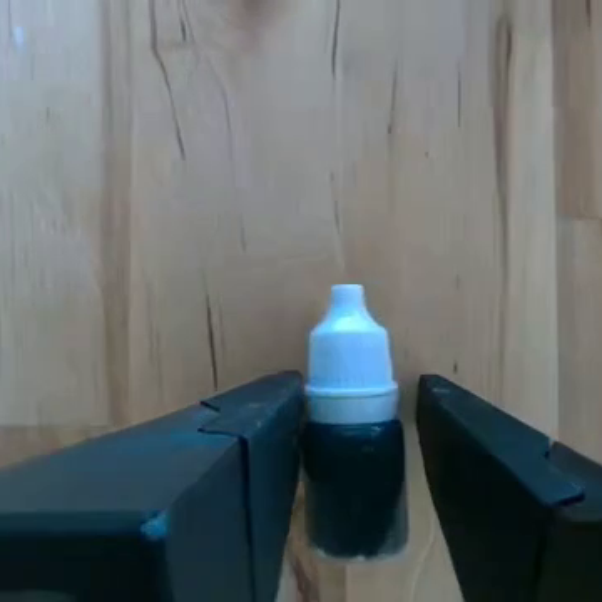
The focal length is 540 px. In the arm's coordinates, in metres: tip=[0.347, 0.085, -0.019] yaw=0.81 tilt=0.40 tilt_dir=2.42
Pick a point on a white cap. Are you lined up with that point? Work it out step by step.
White cap: at (352, 417)
Going straight down, the gripper lands at: (365, 393)
Offset right in the image ≈ -0.005 m
Offset up in the image ≈ -0.001 m
Image right, in the arm's axes = (cos(yaw), sin(yaw)) = (cos(0.81), sin(0.81)) = (0.689, 0.724)
Image up, in the arm's axes = (-sin(yaw), cos(yaw)) = (-0.724, 0.689)
Move = offset right × image right + offset up × image up = -0.005 × (0.689, 0.724) + (-0.001) × (-0.724, 0.689) = (-0.003, -0.004) m
Target = tip + move = (0.347, 0.085) + (-0.003, -0.004) = (0.344, 0.081) m
Distance to move = √((-0.003)² + (-0.004)²) = 0.005 m
Lined up (within 0.02 m)? 0.005 < 0.02, so yes
